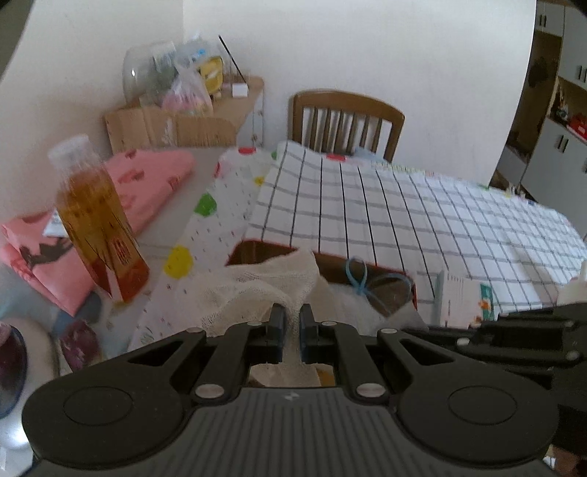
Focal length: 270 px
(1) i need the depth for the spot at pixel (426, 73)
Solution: 942 millimetres.
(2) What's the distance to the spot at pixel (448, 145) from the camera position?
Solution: 1169 millimetres.
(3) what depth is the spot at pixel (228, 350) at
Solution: 81 millimetres.
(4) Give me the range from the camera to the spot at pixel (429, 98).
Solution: 1020 millimetres.
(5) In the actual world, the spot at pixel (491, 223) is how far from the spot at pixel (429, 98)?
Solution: 876 millimetres.
